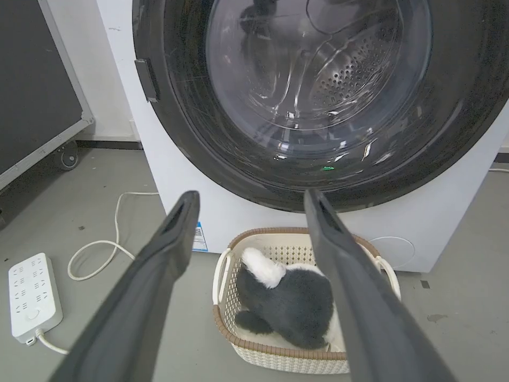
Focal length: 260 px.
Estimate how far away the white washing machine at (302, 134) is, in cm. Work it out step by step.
True size ~ 59.2 cm
Edges: (140, 134), (506, 134)
Size in pixels = 506 - 140 = 366 px
Distance = focal length * true size / size in pixels = 260 * 59.2 / 366 = 42.1 cm
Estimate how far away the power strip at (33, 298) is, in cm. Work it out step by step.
True size ~ 11.5 cm
Edges: (10, 304), (57, 294)
Size in pixels = sqrt((57 - 10)**2 + (304 - 294)**2) = 48 px
Distance = focal length * true size / size in pixels = 260 * 11.5 / 48 = 62.3 cm
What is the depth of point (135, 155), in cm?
115.6
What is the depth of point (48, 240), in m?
0.78
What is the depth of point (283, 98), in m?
0.44
